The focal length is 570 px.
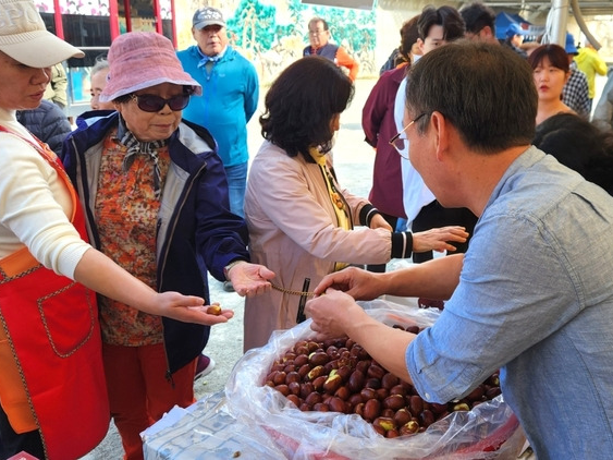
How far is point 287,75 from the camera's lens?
2.11 m

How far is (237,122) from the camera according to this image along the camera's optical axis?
434 cm

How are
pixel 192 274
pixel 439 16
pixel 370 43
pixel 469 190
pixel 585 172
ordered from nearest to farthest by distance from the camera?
pixel 469 190
pixel 192 274
pixel 585 172
pixel 439 16
pixel 370 43

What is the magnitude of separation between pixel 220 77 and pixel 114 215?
2.62 m

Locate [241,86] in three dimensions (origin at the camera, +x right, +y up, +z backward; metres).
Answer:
(-0.50, 1.09, -4.32)

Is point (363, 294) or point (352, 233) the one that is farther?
point (352, 233)

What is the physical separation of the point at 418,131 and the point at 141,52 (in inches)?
39.9

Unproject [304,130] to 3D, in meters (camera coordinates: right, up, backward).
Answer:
(-0.01, 0.36, -2.08)

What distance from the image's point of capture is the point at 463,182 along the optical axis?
1.13 metres

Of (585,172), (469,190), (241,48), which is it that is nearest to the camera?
(469,190)

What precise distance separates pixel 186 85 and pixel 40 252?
0.72 metres

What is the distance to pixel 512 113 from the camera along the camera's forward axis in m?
1.06

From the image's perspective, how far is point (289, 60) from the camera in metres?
15.7

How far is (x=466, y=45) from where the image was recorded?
3.66 feet

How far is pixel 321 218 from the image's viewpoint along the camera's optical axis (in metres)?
2.07

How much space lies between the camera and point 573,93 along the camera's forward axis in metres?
4.86

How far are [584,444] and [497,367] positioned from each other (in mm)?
201

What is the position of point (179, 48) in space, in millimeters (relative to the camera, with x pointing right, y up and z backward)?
(-2207, 3141, -9856)

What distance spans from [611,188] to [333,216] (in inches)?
45.9

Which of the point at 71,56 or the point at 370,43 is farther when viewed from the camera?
the point at 370,43

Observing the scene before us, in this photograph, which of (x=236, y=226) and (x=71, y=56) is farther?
(x=236, y=226)

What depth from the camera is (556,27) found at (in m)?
4.86

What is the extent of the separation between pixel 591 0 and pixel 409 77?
77.9 ft
